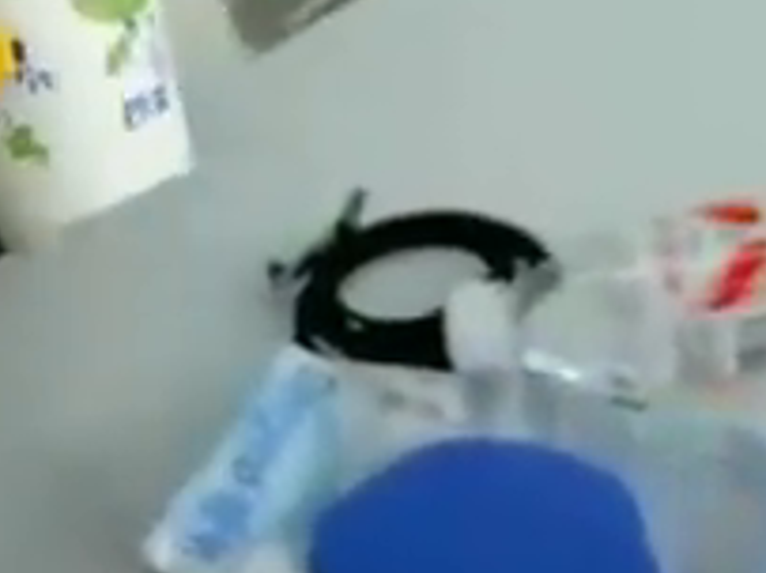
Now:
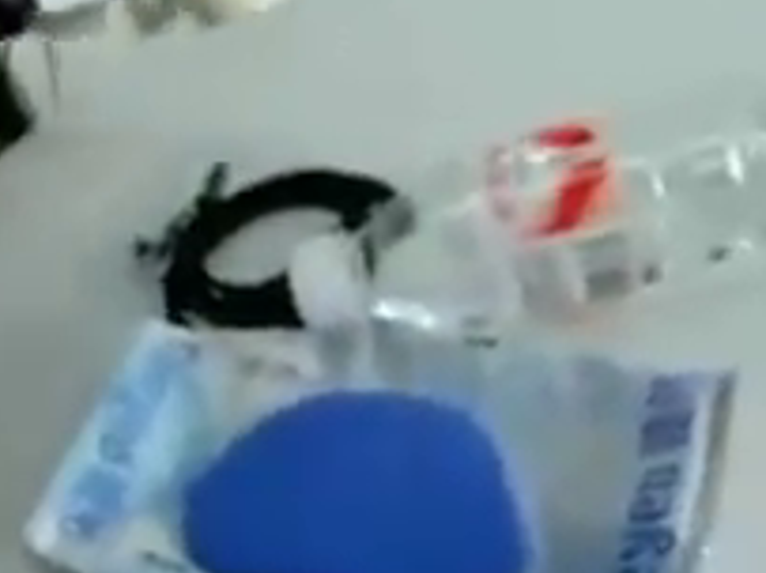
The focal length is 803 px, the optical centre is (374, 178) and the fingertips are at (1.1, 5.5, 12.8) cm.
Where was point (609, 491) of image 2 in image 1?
[749, 561]
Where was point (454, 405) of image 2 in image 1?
[599, 462]
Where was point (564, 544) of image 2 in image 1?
out of view
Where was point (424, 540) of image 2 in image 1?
out of view
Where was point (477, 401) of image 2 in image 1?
[623, 461]
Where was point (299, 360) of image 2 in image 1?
[443, 401]
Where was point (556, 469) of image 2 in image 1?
[698, 534]
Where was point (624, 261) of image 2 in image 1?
out of view
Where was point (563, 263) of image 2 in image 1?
[721, 337]
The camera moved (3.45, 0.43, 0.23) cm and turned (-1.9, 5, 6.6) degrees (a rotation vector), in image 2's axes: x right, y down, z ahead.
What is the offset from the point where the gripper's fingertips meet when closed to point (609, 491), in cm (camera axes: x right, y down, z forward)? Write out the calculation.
In image 1: (749, 561)
Lens distortion: too large to triangulate
Depth by eye ≈ 19.0 cm
Right of the camera ≈ 6.1 cm
Down from the camera ≈ 8.1 cm
Offset = (right, down, depth) − fingertips = (6.1, 8.1, 19.0) − (1.1, 5.5, 12.8) = (5.0, 2.6, 6.2) cm
Between the fingers? no
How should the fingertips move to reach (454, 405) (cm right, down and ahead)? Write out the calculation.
In image 1: (599, 462)
Lens distortion: too large to triangulate
Depth by eye ≈ 23.7 cm
Right of the camera ≈ 2.4 cm
Down from the camera ≈ 6.9 cm
Offset = (right, down, depth) − fingertips = (2.4, 6.9, 23.7) − (1.1, 5.5, 12.8) = (1.3, 1.4, 10.9) cm
Between the fingers? no
